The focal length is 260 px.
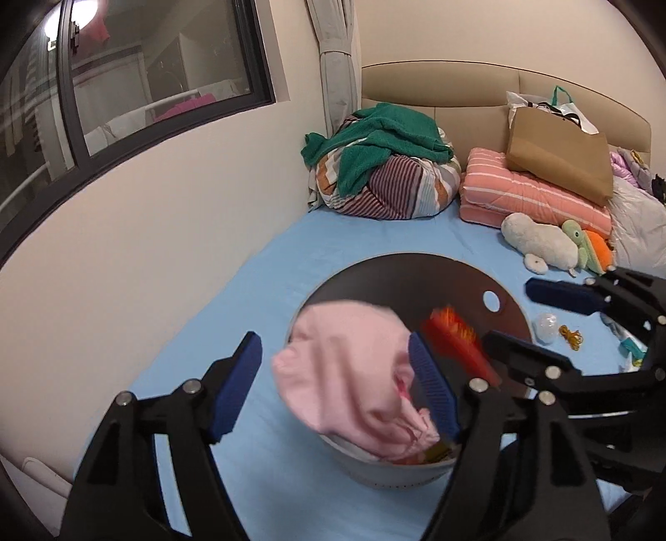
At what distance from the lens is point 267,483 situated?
0.32 m

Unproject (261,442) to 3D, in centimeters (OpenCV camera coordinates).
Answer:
(-13.6, 32.0, 38.4)

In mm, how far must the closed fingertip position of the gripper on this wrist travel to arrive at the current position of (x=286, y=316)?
529

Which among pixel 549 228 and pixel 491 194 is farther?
pixel 491 194

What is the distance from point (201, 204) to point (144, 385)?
55.7 cm

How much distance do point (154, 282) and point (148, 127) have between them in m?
0.46

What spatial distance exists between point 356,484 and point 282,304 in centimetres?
48.1

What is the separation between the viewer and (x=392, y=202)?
0.87m

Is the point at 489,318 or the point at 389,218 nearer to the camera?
the point at 489,318

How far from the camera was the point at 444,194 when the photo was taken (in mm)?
850

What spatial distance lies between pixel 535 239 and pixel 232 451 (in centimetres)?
92.6

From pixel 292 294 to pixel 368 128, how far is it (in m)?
0.70

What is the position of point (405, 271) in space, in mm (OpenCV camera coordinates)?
(83, 1, 294)

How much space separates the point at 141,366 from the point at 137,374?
0.093 feet

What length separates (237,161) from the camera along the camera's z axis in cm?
74.8

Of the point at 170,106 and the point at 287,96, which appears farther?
the point at 287,96

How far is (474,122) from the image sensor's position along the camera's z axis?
0.94 m

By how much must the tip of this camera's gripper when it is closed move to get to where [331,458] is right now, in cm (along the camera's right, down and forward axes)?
(-0.6, 28.3, 22.0)

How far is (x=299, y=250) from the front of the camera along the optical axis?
2.842 ft

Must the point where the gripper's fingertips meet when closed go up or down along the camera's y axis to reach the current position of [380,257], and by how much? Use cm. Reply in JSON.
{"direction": "up", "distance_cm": 5.0}

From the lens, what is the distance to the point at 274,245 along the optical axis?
36.39 inches

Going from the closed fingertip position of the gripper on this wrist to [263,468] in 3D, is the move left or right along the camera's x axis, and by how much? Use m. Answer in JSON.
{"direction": "left", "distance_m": 0.127}

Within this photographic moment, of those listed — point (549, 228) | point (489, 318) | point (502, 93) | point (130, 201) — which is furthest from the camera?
point (502, 93)

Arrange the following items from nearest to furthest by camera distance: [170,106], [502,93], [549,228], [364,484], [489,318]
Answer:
[489,318], [364,484], [549,228], [170,106], [502,93]

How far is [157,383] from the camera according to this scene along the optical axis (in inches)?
20.21

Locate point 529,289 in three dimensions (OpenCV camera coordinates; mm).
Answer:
(130, 13, 135)

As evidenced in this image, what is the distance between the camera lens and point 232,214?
0.78 metres
